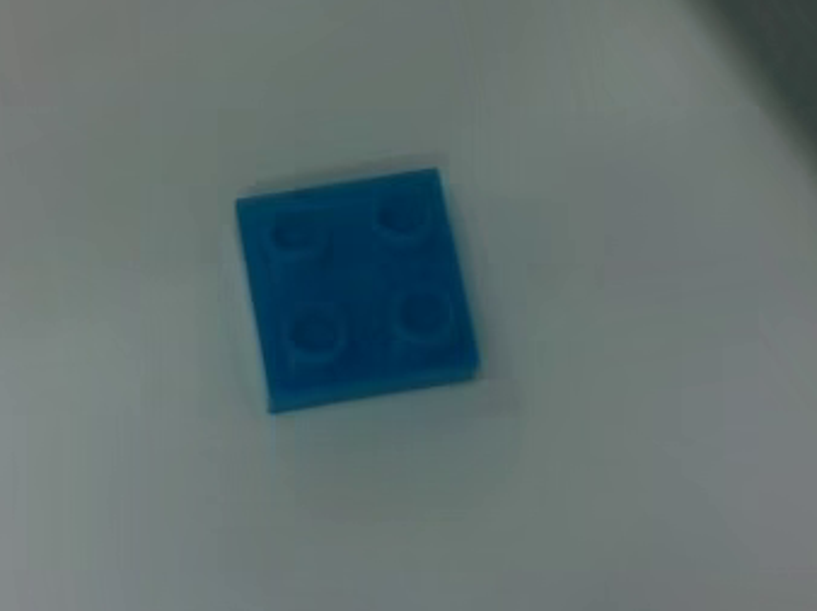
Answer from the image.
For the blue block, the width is 1.2in.
